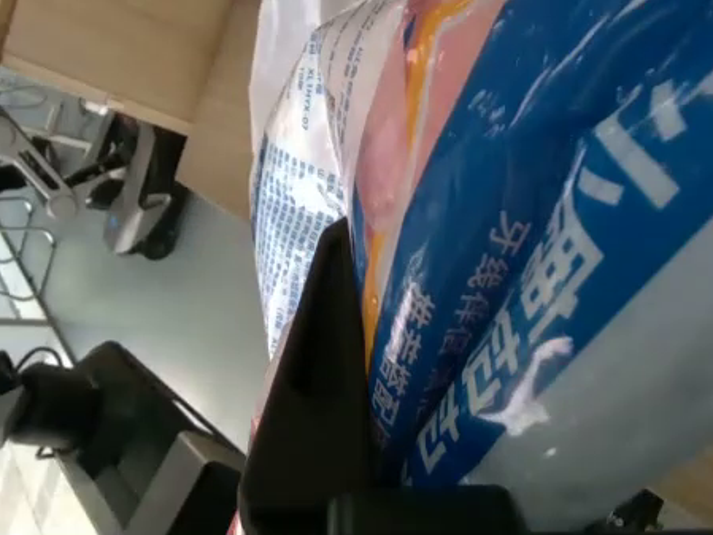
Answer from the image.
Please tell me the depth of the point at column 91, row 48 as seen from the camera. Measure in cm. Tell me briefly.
Roughly 66.0 cm.
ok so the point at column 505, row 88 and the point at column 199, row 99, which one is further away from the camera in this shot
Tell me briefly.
The point at column 199, row 99 lies farther out.
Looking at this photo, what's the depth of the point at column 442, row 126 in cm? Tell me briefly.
Close to 6.6 cm.
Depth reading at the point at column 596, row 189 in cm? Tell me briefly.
Looks like 5.0 cm.
